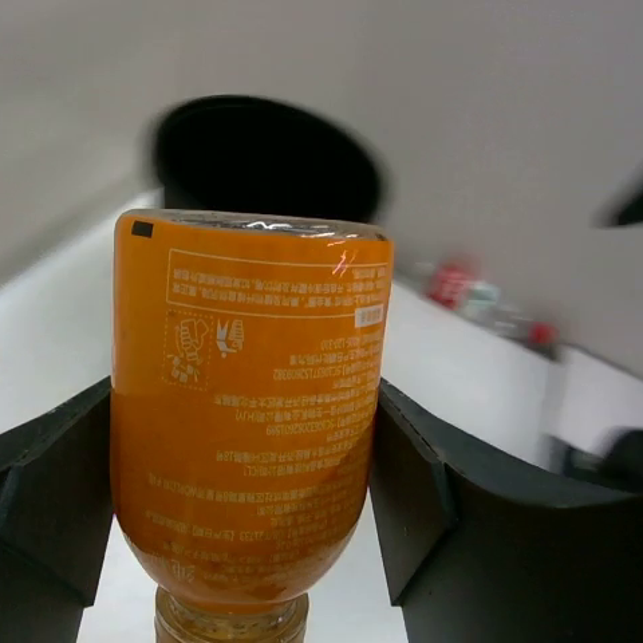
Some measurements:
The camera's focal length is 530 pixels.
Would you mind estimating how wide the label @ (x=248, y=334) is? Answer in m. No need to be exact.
Best guess: 0.05 m.
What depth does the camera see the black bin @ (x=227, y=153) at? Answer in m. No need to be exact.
0.59 m or so.
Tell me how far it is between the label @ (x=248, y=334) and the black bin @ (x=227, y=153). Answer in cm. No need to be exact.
Estimated: 54 cm.
